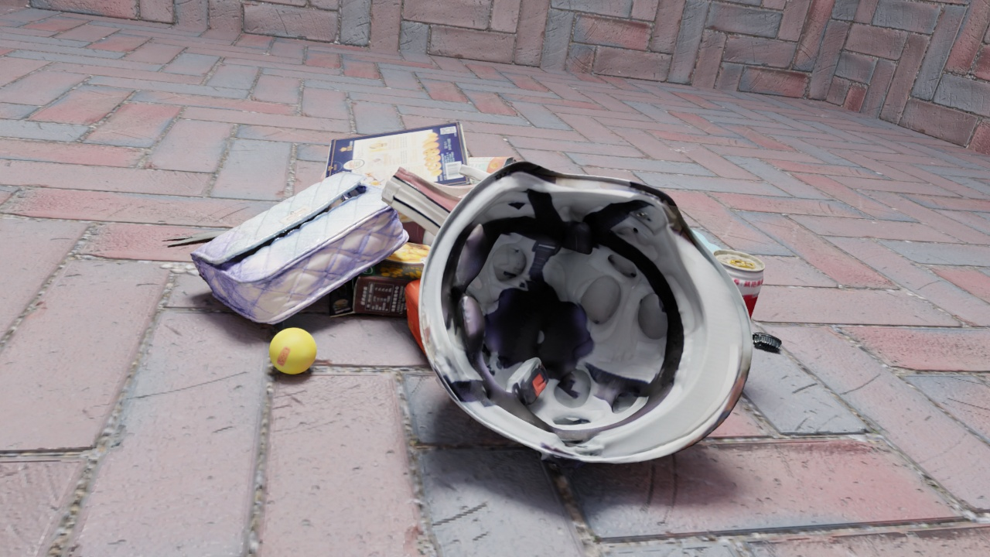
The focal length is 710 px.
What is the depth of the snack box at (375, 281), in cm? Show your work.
Edges: (329, 314), (429, 249)
Real size parallel to the image plane ≈ 13.1 cm
Size in pixels = √((429 - 329)² + (314 - 249)²) = 119 px
Distance = focal length · real size / size in pixels = 710 · 13.1 / 119 = 78.2 cm
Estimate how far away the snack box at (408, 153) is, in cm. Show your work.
Edges: (327, 159), (468, 154)
Real size parallel to the image plane ≈ 18.1 cm
Size in pixels = √((468 - 327)² + (159 - 154)²) = 141 px
Distance = focal length · real size / size in pixels = 710 · 18.1 / 141 = 91.1 cm
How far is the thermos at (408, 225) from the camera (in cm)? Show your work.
Edges: (323, 174), (424, 241)
Real size parallel to the image plane ≈ 16.6 cm
Size in pixels = √((424 - 323)² + (241 - 174)²) = 121 px
Distance = focal length · real size / size in pixels = 710 · 16.6 / 121 = 97.4 cm
